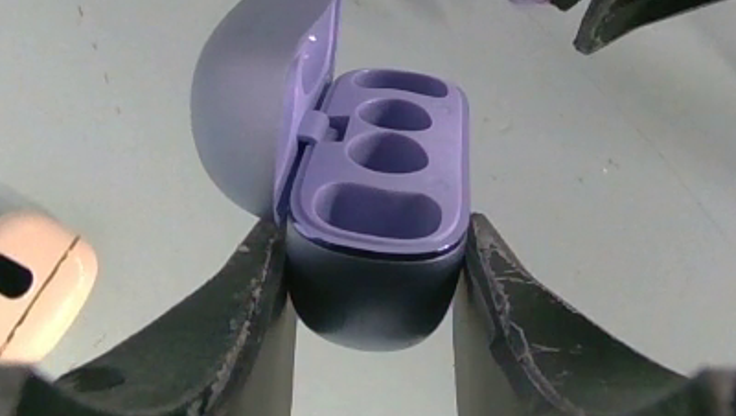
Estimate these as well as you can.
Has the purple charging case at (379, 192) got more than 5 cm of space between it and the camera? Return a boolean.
True
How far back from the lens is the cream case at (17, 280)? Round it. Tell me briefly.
29 cm or so.
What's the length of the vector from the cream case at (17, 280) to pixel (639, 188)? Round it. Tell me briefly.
Approximately 32 cm.
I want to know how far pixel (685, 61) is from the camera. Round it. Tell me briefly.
Depth: 48 cm.
